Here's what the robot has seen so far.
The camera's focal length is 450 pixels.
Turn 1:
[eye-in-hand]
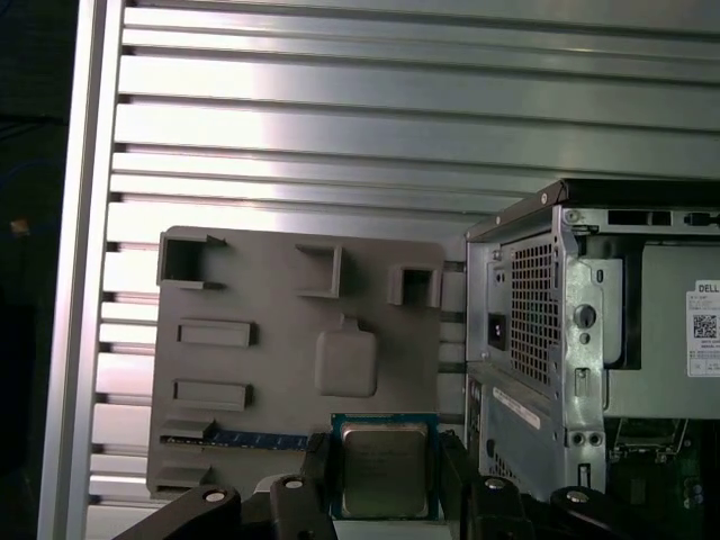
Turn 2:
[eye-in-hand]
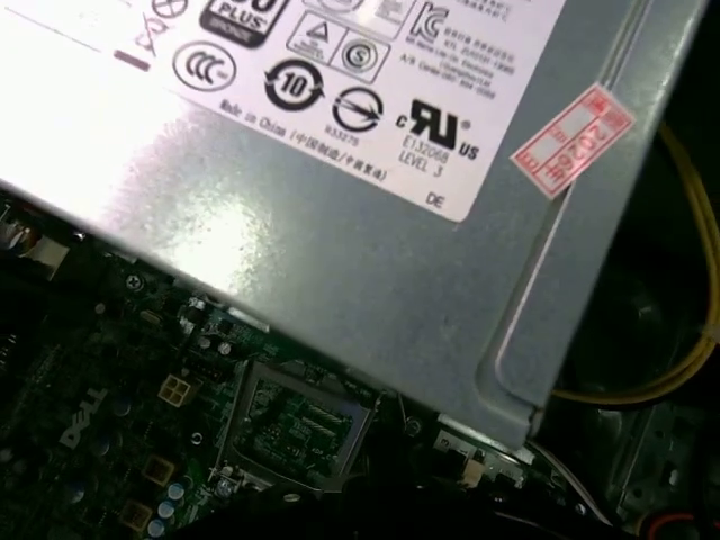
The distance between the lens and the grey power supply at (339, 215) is 50mm.
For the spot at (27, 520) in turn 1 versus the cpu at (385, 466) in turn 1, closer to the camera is the cpu at (385, 466) in turn 1.
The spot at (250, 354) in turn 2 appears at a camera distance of 187mm.
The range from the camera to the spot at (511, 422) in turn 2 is 47mm.
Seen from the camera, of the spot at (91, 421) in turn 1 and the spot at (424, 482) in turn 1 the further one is the spot at (91, 421) in turn 1.
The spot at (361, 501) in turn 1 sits 149mm from the camera.
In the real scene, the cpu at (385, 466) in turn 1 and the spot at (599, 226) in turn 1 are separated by 129mm, point to point.
